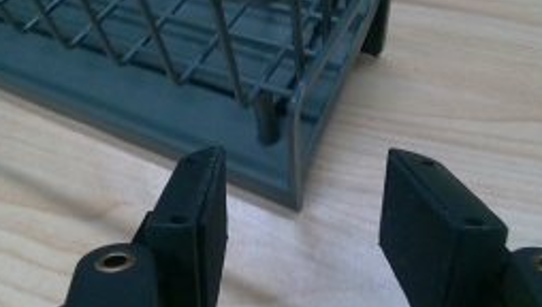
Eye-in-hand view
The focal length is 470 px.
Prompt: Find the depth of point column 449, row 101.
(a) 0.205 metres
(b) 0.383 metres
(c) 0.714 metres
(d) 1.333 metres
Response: (a) 0.205 metres

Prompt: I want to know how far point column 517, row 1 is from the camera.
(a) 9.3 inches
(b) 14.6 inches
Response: (a) 9.3 inches

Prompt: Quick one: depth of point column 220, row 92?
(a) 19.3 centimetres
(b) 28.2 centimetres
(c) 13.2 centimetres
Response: (a) 19.3 centimetres

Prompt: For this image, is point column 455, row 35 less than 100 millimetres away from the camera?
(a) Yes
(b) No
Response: (b) No

